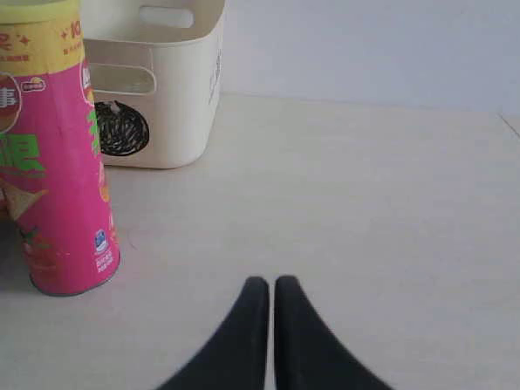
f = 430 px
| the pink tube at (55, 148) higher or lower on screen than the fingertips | higher |
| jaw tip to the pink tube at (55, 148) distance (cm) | 20 |
